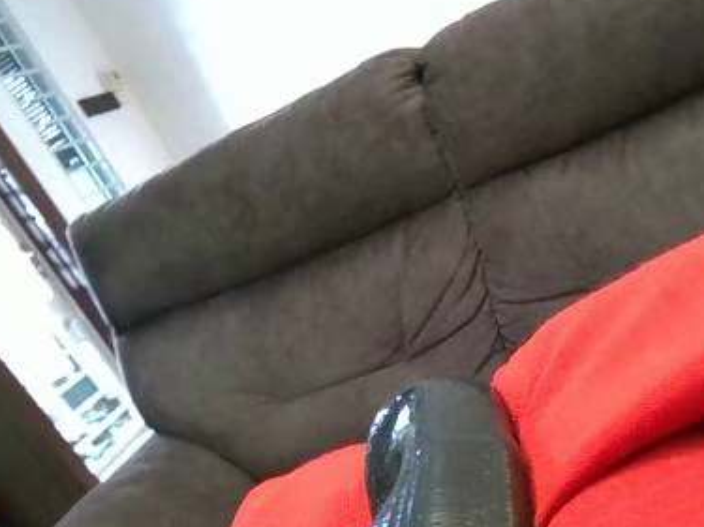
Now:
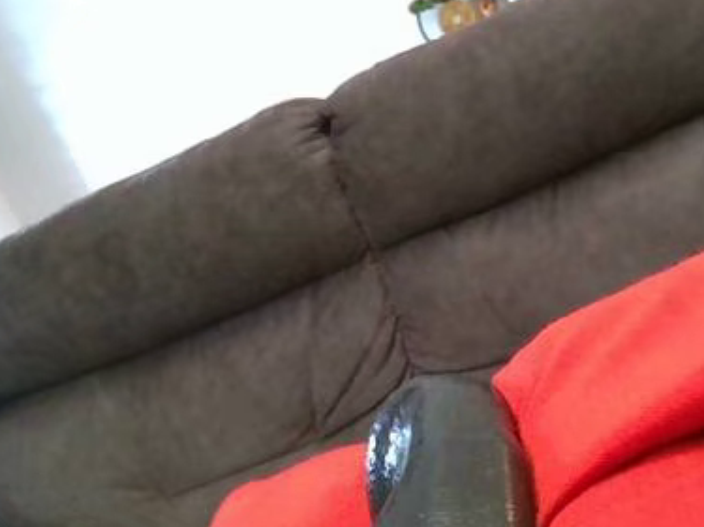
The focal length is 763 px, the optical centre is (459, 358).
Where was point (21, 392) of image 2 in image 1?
[165, 309]
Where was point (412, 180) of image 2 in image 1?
[492, 125]
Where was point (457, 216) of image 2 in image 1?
[533, 158]
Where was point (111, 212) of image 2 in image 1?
[236, 154]
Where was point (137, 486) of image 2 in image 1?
[256, 392]
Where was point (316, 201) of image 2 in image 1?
[408, 144]
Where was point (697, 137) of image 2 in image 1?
out of view
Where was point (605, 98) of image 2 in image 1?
[673, 44]
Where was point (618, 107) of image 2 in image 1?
[686, 53]
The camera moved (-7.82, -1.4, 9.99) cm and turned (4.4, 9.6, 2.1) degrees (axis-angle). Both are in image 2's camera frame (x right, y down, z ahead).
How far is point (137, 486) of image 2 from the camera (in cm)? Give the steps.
Same point in image 1: (256, 392)
Lens distortion: small
Without the rotation = (256, 392) rotated by (-4.4, -9.6, -2.1) degrees = (112, 466)
Shift in x = 112 - 137 = -25 px
Pixels from centre = 112 - 459 = -347 px
Depth = (focal length * move right - pixels from centre * move ahead) / shift = (763 * (-7.82) - (-347) * 9.99) / (-25) = (-5966.66 - (-3466.53)) / (-25) = -2500.13 / (-25) = 100.0 cm
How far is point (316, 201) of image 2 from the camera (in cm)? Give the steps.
Same point in image 1: (408, 144)
Lens distortion: small
Without the rotation = (408, 144) rotated by (-4.4, -9.6, -2.1) degrees = (272, 206)
Shift in x = 272 - 316 = -44 px
Pixels from centre = 272 - 459 = -187 px
Depth = (focal length * move right - pixels from centre * move ahead) / shift = (763 * (-7.82) - (-187) * 9.99) / (-44) = (-5966.66 - (-1868.13)) / (-44) = -4098.53 / (-44) = 93.1 cm
